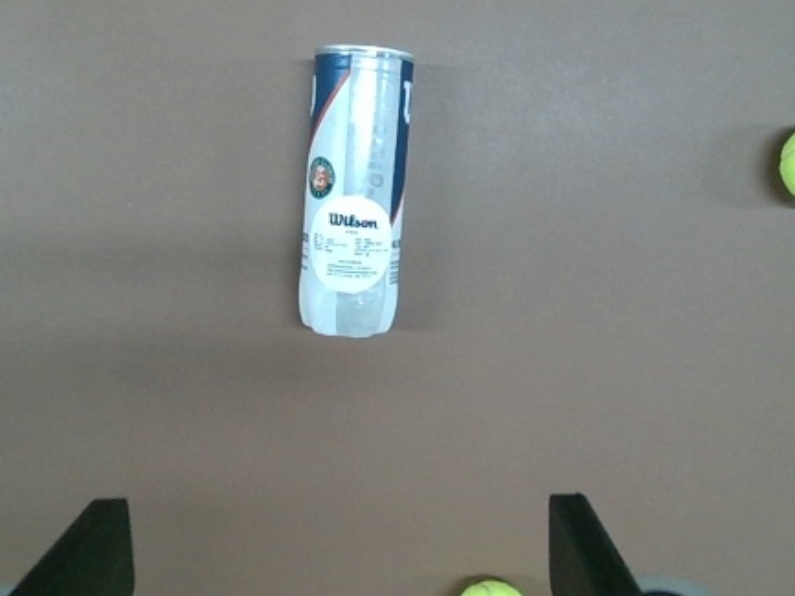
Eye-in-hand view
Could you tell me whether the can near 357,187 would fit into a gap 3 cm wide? Nope
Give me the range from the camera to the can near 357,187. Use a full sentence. From where the picture was taken, the can near 357,187 is about 19.9 in away.
